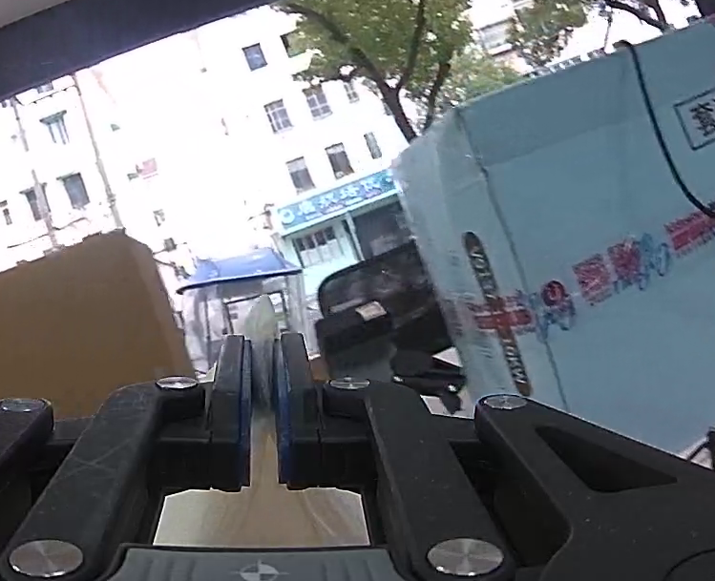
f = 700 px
Question: Tell me the distance from the viewpoint to pixel x=683, y=246.
Answer: 18.5 inches

Question: Find the depth of pixel x=212, y=132.
Answer: 155.2 inches

Question: i need the depth for pixel x=694, y=184
Answer: 18.7 inches

Question: How far would I have to move to get from pixel x=212, y=132 to pixel x=694, y=184 in a straight line?
Answer: 146.5 inches

